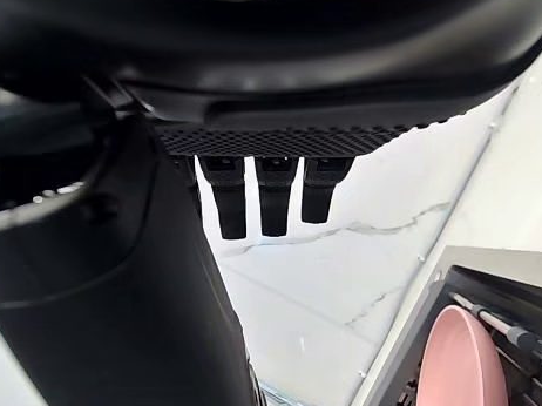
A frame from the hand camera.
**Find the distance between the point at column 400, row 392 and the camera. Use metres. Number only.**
0.412

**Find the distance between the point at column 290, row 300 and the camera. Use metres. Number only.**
0.603

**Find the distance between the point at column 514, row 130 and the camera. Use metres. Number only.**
0.477

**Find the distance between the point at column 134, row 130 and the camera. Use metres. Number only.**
0.059

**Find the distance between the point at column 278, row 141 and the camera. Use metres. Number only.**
0.079

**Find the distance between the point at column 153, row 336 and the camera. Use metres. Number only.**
0.060

